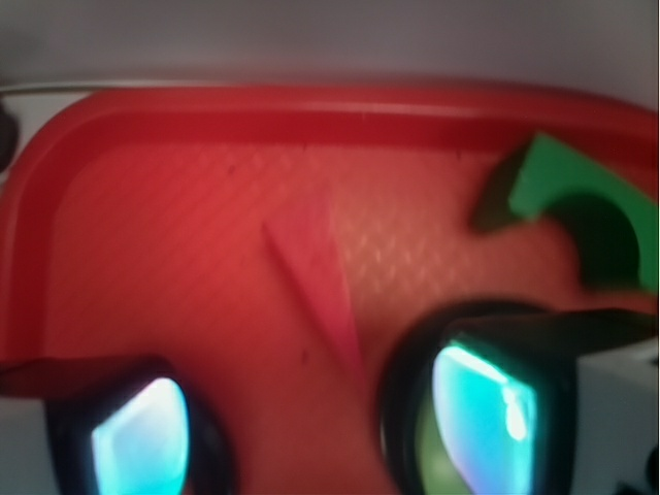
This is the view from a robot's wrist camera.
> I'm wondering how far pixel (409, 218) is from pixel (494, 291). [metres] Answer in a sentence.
It's about 0.04 metres.
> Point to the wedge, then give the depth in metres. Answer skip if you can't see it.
(310, 274), 0.14 metres
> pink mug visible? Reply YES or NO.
NO
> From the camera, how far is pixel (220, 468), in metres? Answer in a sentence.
Pixel (220, 468) sits about 0.13 metres away.
